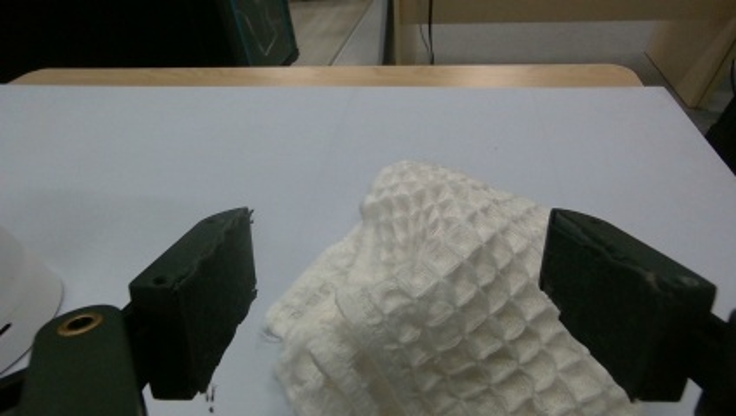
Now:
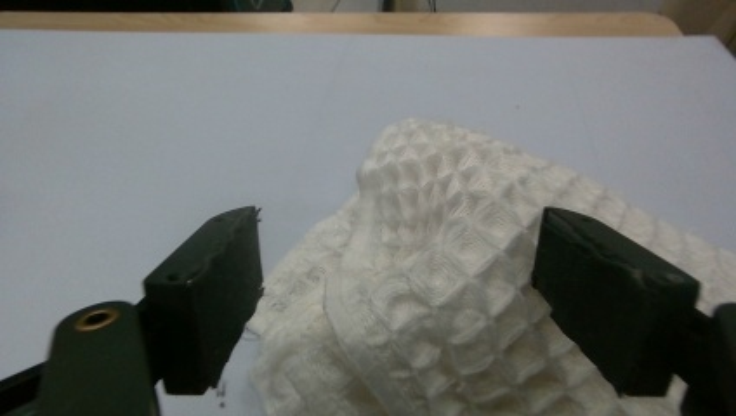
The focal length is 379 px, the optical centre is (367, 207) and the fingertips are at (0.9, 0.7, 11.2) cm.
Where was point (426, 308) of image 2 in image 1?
[409, 299]
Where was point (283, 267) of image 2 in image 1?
[300, 284]
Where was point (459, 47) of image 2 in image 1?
[448, 97]
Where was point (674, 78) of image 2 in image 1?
[630, 123]
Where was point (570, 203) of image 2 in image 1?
[524, 226]
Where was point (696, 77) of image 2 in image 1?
[649, 122]
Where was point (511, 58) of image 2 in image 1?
[492, 106]
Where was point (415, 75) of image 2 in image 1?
[410, 122]
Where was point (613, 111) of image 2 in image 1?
[578, 152]
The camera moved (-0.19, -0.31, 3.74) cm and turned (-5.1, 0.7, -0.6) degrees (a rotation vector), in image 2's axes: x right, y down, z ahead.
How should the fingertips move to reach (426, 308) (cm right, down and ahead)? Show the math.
Same point in image 1: (409, 299)
Lens distortion: small
With the camera's turn undone = (409, 299) rotated by (5.1, -0.7, 0.6) degrees = (403, 264)
Parallax in y = 264 - 308 = -44 px
Pixels from centre = 264 - 207 = 57 px
Depth = (focal length * move down - pixels from centre * move ahead) / parallax = (379 * (-0.31) - 57 * 3.74) / (-44) = (-117.49 - 213.18) / (-44) = -330.67 / (-44) = 7.5 cm
Right of the camera = (x - centre x) * depth / focal length = (426 - 367) * 7.5 / 379 = 1.2 cm
Down from the camera = (y - centre y) * depth / focal length = (308 - 207) * 7.5 / 379 = 2.0 cm
Offset = (right, down, depth) - fingertips = (1.2, 2.0, 7.5) - (0.9, 0.7, 11.2) = (0.3, 1.3, -3.7) cm
Is that point where the fingertips would close? maybe
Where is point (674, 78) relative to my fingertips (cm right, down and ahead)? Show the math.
Same point in image 1: (630, 123)
Lens distortion: small
With the camera's turn undone = (630, 123) rotated by (5.1, -0.7, 0.6) degrees = (630, 90)
Parallax in x = 630 - 674 = -44 px
Pixels from centre = 630 - 367 = 263 px
Depth = (focal length * move right - pixels from centre * move ahead) / parallax = (379 * (-0.19) - 263 * 3.74) / (-44) = (-72.01 - 983.62) / (-44) = -1055.63 / (-44) = 24.0 cm
Right of the camera: about 19.7 cm
Down from the camera: about -8.3 cm
Offset = (right, down, depth) - fingertips = (19.7, -8.3, 24.0) - (0.9, 0.7, 11.2) = (18.8, -9.0, 12.8) cm
Is that point where the fingertips would close? no
